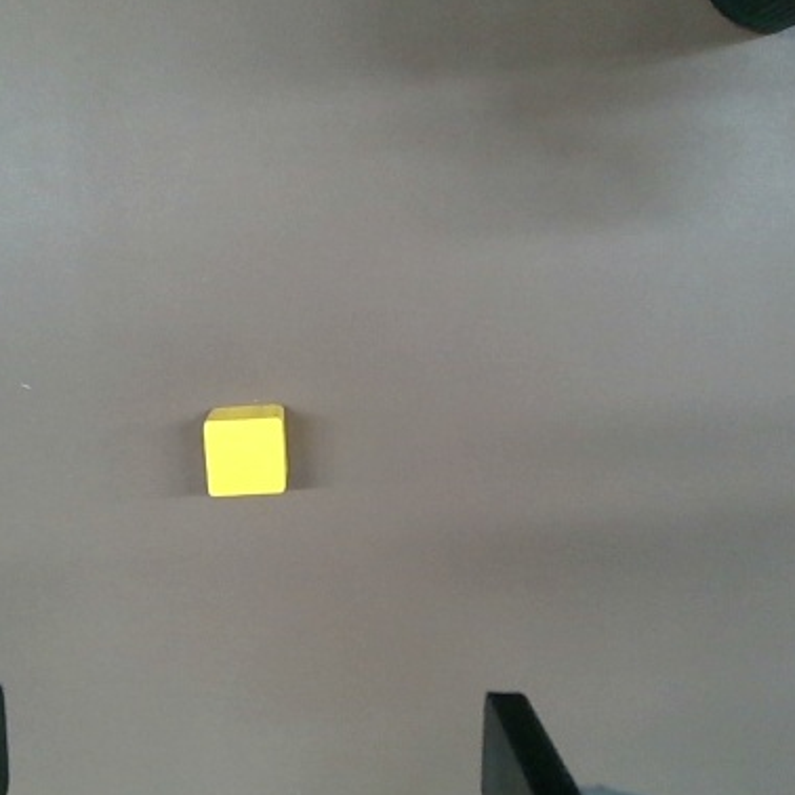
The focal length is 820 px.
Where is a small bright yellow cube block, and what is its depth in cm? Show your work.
Pixel: (242, 434)
Endpoints: (205, 453), (284, 448)
Apparent span = sqrt((284 - 205)^2 + (453 - 448)^2) = 79 px
Real span: about 5.0 cm
Depth = focal length * real span / apparent span = 820 * 5.0 / 79 = 51.9 cm
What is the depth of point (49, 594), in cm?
58.7
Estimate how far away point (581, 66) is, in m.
0.517
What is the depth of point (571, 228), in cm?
53.7
